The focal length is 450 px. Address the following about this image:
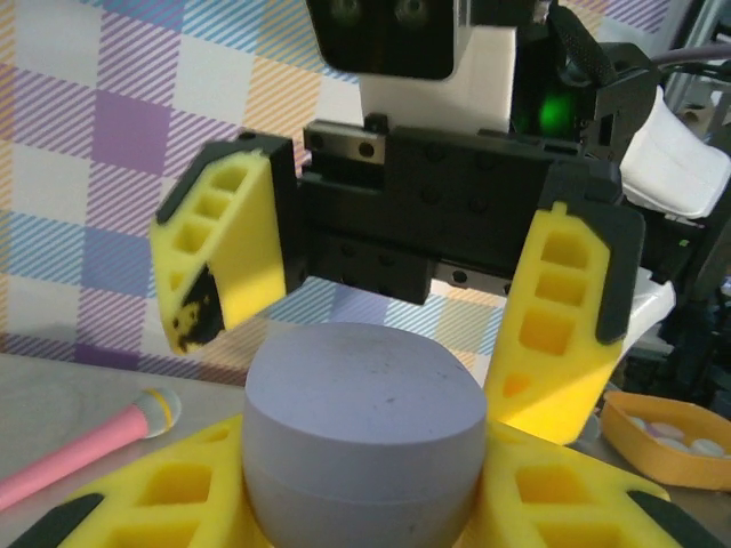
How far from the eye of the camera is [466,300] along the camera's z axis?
28.38 inches

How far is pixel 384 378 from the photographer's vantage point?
0.232 feet

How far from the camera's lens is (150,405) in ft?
1.543

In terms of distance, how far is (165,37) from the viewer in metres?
0.536

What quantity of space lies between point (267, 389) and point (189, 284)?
6.1 cm

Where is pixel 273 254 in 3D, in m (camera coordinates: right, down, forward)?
(-0.030, -0.008, 0.157)

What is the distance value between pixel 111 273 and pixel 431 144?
0.605 meters

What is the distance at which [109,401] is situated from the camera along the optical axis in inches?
20.77

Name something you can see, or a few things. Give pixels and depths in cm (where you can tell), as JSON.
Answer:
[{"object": "shallow orange dish", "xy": [663, 441]}, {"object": "pink-handled toy microphone", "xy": [80, 451], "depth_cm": 41.8}]

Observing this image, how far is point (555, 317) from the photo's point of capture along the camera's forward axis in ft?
0.324

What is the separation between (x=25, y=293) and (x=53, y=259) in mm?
65

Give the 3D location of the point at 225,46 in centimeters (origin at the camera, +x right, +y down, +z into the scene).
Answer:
(-16.5, -28.3, 54.9)

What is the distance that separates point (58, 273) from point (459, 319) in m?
0.592

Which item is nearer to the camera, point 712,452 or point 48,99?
point 48,99

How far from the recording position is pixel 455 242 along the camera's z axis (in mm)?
157

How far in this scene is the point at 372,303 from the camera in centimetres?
69.5

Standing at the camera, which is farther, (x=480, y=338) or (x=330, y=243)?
(x=480, y=338)

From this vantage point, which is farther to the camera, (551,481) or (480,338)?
(480,338)
